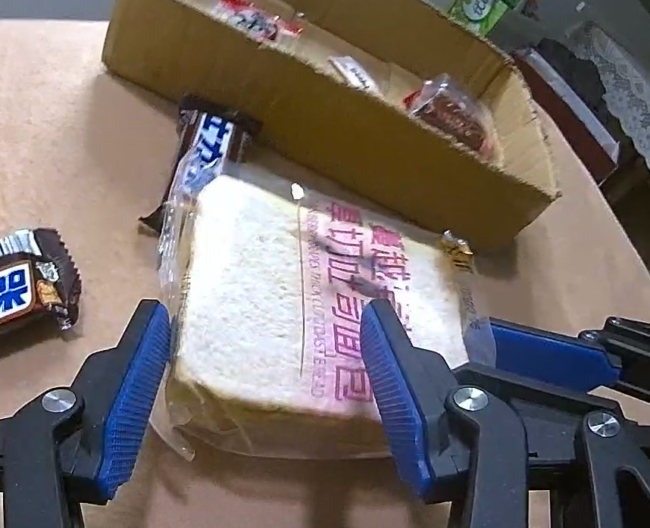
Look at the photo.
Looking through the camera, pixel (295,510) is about 15.3 centimetres away.
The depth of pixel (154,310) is 10.9 centimetres.
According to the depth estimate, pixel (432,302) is 16.0 centimetres from the camera.
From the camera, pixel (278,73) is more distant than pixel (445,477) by 11.7 centimetres.
